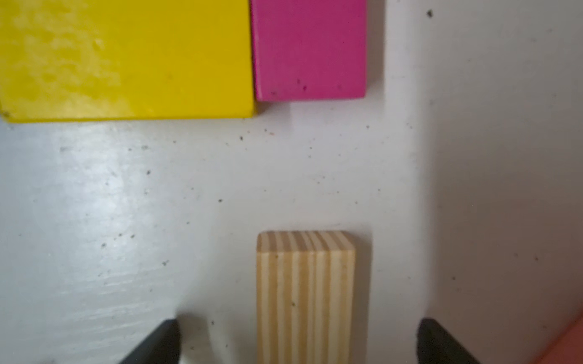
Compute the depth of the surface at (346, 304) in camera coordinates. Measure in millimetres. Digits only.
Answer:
91
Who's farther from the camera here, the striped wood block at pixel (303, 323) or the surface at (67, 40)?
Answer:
striped wood block at pixel (303, 323)
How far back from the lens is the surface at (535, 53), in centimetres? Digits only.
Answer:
9.2
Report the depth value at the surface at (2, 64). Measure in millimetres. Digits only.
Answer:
69
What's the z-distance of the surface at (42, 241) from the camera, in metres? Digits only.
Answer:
0.091
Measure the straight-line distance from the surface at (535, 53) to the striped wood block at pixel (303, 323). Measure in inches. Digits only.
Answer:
4.4
